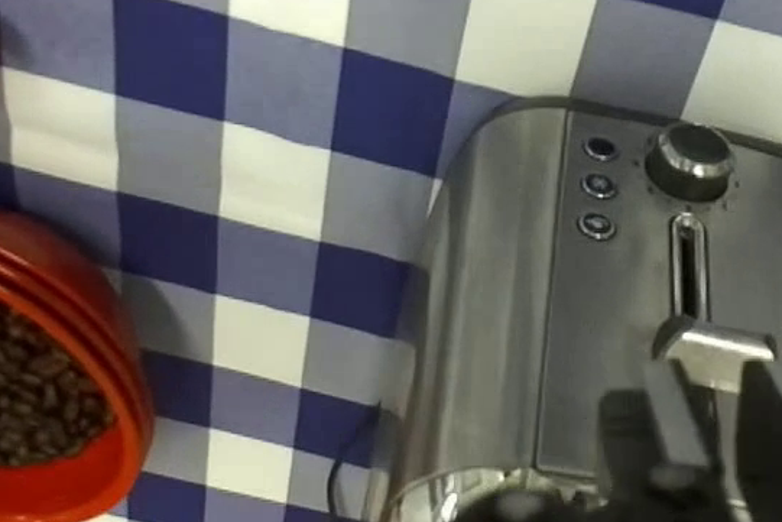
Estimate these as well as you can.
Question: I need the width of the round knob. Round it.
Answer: 3 cm

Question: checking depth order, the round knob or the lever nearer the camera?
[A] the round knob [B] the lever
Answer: B

